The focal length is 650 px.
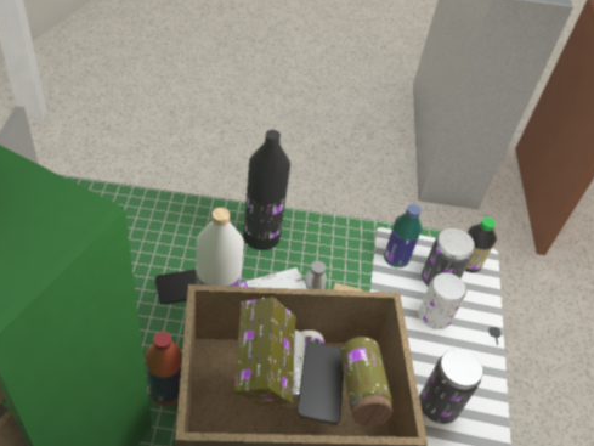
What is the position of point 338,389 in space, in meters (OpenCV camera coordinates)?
(0.072, 0.291, 1.137)

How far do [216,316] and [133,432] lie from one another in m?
0.27

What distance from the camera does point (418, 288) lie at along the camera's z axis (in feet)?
4.83

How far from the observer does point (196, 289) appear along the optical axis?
1.19 meters

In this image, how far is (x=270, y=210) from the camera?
1400 mm

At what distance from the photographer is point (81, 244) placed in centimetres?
71.3

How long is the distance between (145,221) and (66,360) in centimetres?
76.2

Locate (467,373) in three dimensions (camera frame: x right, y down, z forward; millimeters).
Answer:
(301, 267, 1161)

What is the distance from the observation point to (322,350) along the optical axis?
3.902ft

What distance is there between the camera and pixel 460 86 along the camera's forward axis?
8.243 ft

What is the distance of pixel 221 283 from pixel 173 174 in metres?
1.78

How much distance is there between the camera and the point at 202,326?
1281 mm

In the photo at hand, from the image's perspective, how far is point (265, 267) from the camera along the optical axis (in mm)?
1464

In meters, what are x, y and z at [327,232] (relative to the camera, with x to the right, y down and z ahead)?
(0.072, 0.023, 1.558)

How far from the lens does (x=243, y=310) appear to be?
113.1 cm
